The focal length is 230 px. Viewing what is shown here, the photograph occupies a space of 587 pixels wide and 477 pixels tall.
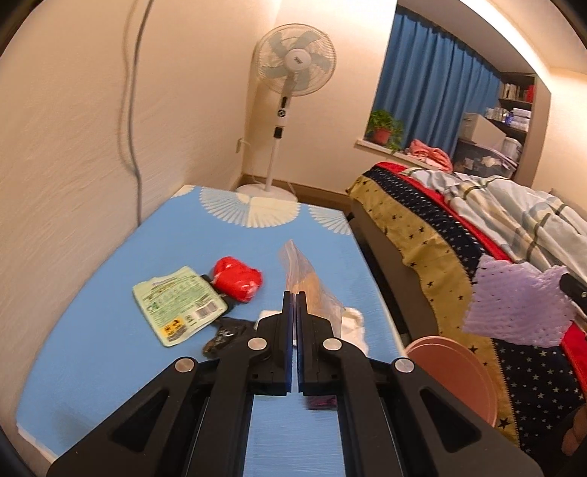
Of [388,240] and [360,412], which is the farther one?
[388,240]

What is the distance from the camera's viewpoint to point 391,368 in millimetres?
63

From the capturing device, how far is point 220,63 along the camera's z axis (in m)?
0.563

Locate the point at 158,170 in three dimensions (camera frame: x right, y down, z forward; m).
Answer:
(-0.292, -0.146, 0.426)

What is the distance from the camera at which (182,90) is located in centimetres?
40.7

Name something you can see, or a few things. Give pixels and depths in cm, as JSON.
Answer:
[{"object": "green packet", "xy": [177, 305], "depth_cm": 26.6}]

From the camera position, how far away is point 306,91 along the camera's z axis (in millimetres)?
1099

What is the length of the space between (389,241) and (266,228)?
0.517 metres

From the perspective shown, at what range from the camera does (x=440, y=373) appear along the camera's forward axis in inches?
14.20

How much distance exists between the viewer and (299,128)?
56.23 inches

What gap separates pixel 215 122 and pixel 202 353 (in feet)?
2.512

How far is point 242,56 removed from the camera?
747 millimetres

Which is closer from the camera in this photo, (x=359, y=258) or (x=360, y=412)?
(x=360, y=412)

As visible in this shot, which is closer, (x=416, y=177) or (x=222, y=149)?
(x=416, y=177)

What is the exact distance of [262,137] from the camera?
1.465m

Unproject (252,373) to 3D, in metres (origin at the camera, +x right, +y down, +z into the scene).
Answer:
(-0.014, 0.045, 0.067)

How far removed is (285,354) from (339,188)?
1.687m

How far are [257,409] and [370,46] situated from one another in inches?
72.41
